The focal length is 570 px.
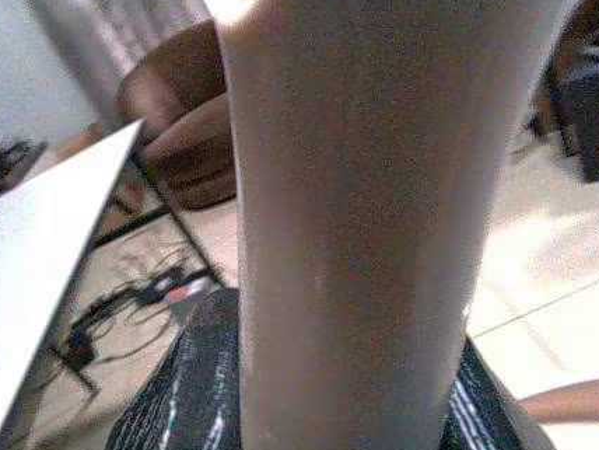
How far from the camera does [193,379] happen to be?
0.063m

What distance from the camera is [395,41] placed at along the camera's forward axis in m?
0.050

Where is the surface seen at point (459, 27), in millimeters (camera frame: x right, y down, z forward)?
(13, -17, 50)

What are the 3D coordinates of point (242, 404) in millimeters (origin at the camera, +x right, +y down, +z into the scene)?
(-6, 19, 58)

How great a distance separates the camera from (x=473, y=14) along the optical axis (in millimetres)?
50

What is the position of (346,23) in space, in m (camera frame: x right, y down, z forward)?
(0.004, -0.017, 0.049)

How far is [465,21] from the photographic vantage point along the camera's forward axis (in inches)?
1.96

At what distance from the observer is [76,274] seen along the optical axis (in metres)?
0.752

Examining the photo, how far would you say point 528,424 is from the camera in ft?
0.206

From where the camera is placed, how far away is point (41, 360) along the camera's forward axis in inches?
24.20

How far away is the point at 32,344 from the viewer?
24.87 inches

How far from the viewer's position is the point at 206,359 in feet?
0.214
